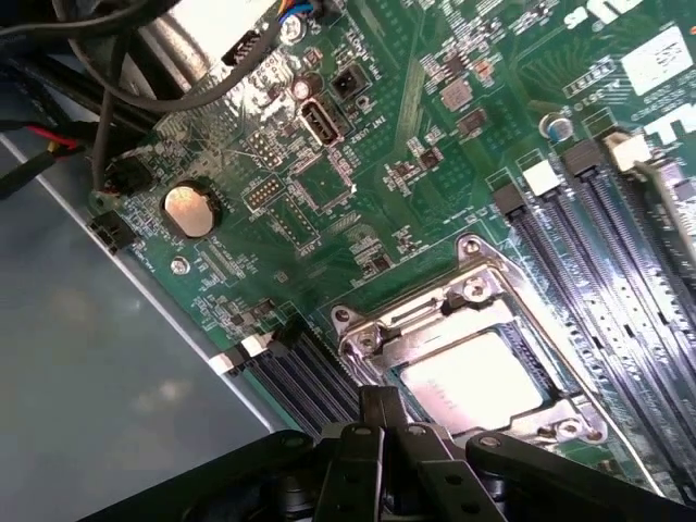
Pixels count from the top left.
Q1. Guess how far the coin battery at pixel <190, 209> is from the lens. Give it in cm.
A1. 15.8 centimeters.

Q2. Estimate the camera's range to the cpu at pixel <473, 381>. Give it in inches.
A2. 6.3 inches.

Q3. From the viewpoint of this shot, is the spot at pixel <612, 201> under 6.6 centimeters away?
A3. No.

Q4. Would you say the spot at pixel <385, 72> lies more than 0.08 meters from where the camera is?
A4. Yes.

